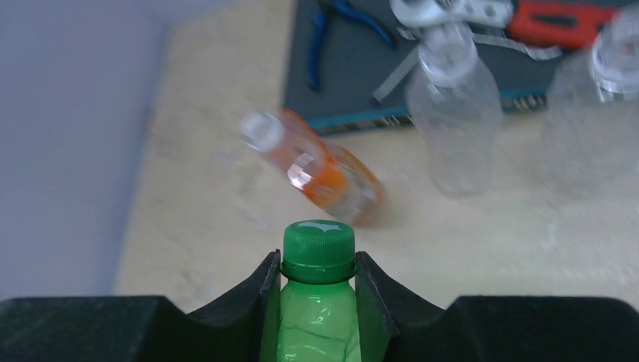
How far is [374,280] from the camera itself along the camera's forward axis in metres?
0.105

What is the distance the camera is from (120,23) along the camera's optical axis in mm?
648

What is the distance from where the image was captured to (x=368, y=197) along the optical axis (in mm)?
338

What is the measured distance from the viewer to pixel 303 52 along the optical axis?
1.518 ft

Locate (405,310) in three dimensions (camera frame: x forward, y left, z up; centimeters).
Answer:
(7.8, -1.9, -3.0)

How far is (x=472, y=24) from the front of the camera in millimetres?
338

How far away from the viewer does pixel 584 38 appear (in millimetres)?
285

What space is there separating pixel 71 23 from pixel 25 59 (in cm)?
10.8

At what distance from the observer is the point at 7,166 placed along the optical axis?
486mm

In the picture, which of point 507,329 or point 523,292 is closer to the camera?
point 507,329

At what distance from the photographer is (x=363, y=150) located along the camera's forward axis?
426 millimetres

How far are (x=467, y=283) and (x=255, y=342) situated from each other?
1.013 feet

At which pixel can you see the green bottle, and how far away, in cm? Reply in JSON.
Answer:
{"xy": [316, 321], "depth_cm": 12.1}

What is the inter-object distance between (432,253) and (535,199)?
115 mm

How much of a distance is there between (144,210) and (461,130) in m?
0.585

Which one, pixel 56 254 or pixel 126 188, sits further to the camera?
pixel 126 188

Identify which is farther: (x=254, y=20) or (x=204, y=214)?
(x=254, y=20)

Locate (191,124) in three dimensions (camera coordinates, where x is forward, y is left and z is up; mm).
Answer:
(612, 252, 112)
